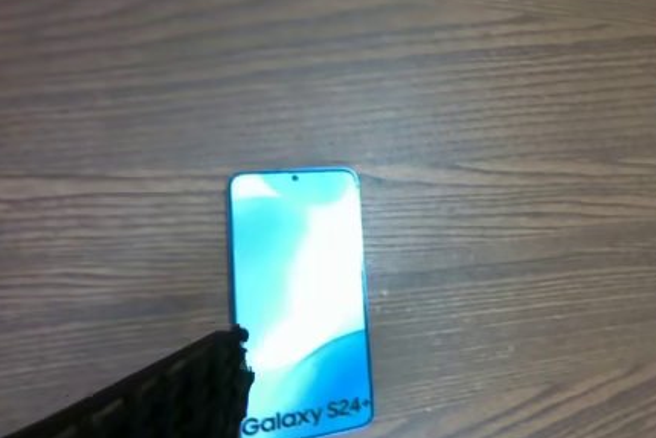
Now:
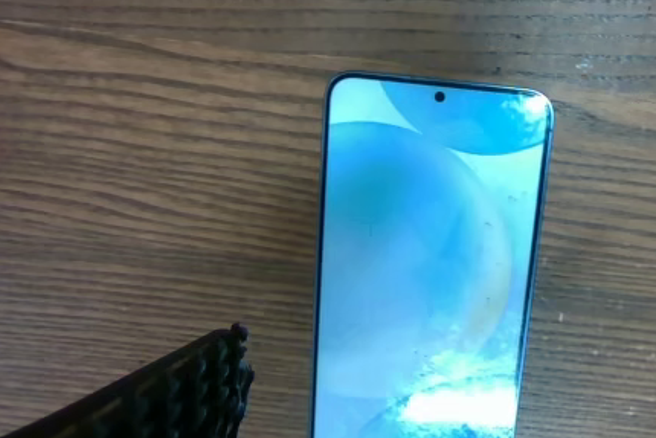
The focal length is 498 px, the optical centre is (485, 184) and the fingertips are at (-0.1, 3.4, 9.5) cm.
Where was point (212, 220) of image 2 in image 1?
[151, 277]
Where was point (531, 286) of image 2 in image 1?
[365, 277]
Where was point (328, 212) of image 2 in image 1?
[237, 254]
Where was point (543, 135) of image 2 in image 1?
[354, 190]
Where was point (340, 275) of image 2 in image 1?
[248, 289]
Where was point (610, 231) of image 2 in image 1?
[401, 237]
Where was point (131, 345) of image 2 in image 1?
[88, 383]
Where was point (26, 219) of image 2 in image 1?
[2, 303]
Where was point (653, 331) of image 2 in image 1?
[437, 290]
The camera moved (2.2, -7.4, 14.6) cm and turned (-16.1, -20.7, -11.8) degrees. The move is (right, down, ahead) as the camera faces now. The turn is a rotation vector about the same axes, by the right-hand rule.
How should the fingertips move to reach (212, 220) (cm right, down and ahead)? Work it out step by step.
Same point in image 1: (151, 277)
Lens distortion: small
With the camera's turn undone = (151, 277) rotated by (16.1, 20.7, 11.8) degrees = (371, 89)
Parallax in x = 371 - 212 = 159 px
Pixels from centre = 371 - 485 = -114 px
Depth = (focal length * move right - pixels from centre * move ahead) / parallax = (498 * 2.2 - (-114) * 14.6) / 159 = (1095.6 - (-1664.4)) / 159 = 2760 / 159 = 17.4 cm
Right of the camera = (x - centre x) * depth / focal length = (212 - 485) * 17.4 / 498 = -9.5 cm
Down from the camera = (y - centre y) * depth / focal length = (220 - 184) * 17.4 / 498 = 1.3 cm
From the fingertips = (right, down, depth) - fingertips = (-9.5, 1.3, 17.4) - (-0.1, 3.4, 9.5) = (-9.4, -2.1, 7.9) cm
Is that point where the fingertips would close? no
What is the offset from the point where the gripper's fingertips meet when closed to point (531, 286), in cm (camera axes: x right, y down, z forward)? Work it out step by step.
Same point in image 1: (365, 277)
Lens distortion: small
With the camera's turn undone = (365, 277) rotated by (16.1, 20.7, 11.8) degrees = (546, 128)
Parallax in y = 128 - 286 = -158 px
Pixels from centre = 128 - 184 = -56 px
Depth = (focal length * move down - pixels from centre * move ahead) / parallax = (498 * (-7.4) - (-56) * 14.6) / (-158) = (-3685.2 - (-817.6)) / (-158) = -2867.6 / (-158) = 18.1 cm
Right of the camera = (x - centre x) * depth / focal length = (531 - 485) * 18.1 / 498 = 1.7 cm
Down from the camera = (y - centre y) * depth / focal length = (286 - 184) * 18.1 / 498 = 3.7 cm
From the fingertips = (right, down, depth) - fingertips = (1.7, 3.7, 18.1) - (-0.1, 3.4, 9.5) = (1.8, 0.3, 8.6) cm
Is that point where the fingertips would close? no
